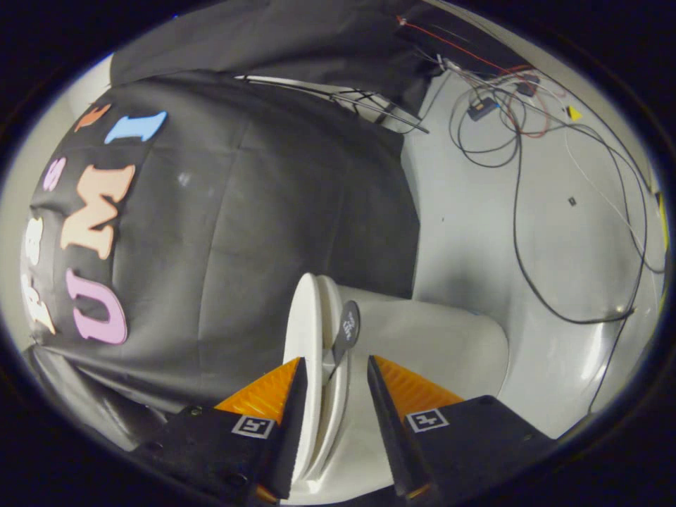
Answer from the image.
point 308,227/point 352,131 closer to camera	Point 308,227.
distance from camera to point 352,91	72 centimeters.
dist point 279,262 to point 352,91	85 centimeters.
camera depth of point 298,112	60 centimeters.
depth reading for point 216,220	52 centimeters.
